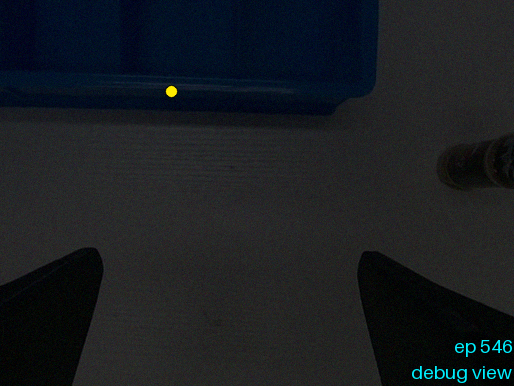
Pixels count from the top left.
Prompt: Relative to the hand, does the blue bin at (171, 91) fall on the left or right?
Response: left

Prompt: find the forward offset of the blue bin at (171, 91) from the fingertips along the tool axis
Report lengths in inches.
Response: approx. 6.5 inches

